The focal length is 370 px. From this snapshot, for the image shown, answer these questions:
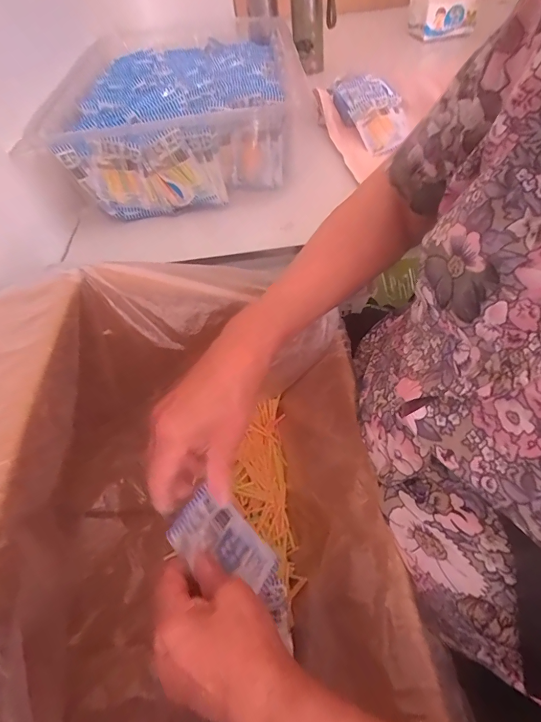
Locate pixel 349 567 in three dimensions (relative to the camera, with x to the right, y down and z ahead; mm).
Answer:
(63, 161, 294)

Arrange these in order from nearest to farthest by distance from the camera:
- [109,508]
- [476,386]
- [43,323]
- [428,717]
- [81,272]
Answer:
[476,386] < [428,717] < [43,323] < [81,272] < [109,508]

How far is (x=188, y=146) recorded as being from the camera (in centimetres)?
46.5

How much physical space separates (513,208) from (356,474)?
231 mm

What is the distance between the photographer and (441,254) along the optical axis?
8.73 inches

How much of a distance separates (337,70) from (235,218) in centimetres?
109.9

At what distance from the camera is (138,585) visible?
1.375ft

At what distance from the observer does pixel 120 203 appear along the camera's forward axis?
521 mm

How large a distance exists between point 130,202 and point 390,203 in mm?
385

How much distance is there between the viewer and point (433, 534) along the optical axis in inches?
9.41

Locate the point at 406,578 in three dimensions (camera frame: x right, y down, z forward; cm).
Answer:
(9.9, 15.5, 26.6)

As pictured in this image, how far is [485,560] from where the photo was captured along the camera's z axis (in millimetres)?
217

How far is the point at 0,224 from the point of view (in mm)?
474

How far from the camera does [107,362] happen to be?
388 mm

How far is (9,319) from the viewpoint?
1.002ft

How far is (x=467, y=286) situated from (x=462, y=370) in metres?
0.051

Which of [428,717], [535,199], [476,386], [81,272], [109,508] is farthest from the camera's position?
[109,508]

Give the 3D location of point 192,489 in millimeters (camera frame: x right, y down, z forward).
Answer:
(-67, 111, 336)

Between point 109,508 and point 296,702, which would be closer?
point 296,702

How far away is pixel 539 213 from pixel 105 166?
19.48 inches

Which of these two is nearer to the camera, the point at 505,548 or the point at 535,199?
the point at 535,199

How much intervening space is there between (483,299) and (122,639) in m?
0.461
